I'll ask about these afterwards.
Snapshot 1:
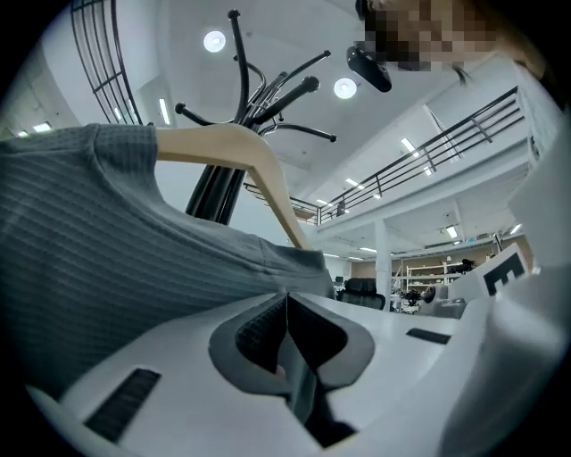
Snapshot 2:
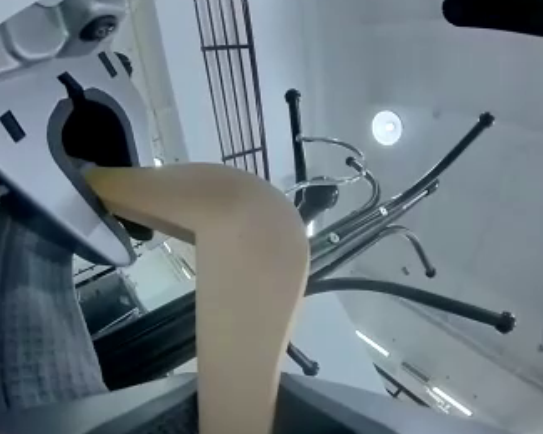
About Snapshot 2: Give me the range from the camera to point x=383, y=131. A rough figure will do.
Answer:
About 3.91 m.
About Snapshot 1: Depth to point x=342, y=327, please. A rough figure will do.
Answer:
About 0.06 m.
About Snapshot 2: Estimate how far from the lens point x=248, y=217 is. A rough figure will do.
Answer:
About 0.11 m.
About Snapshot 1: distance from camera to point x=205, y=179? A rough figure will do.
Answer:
About 0.15 m.
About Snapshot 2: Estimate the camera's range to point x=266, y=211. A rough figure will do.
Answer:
About 0.11 m.
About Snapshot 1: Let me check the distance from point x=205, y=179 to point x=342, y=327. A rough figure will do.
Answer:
About 0.19 m.
